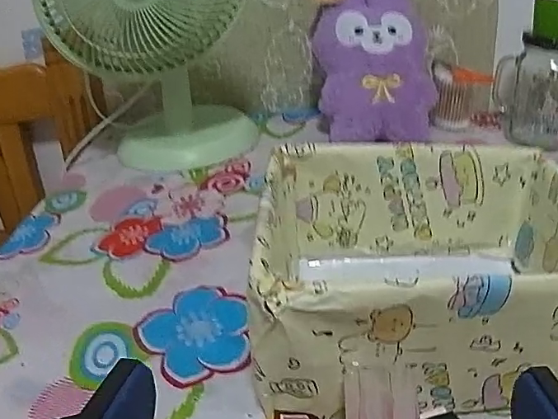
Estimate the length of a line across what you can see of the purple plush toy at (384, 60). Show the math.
Physical size ≈ 12.2 cm
Edges: (324, 69), (426, 55)
Size in pixels = sqrt((426 - 324)^2 + (69 - 55)^2) = 103 px
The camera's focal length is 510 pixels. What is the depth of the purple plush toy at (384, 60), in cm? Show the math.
Depth = focal length * physical size / size in pixels = 510 * 12.2 / 103 = 60.4 cm
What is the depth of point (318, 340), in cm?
21.9
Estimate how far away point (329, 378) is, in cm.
23.2
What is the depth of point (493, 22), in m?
0.642
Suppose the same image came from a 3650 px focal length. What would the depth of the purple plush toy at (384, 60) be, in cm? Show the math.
Depth = focal length * physical size / size in pixels = 3650 * 12.2 / 103 = 432.3 cm
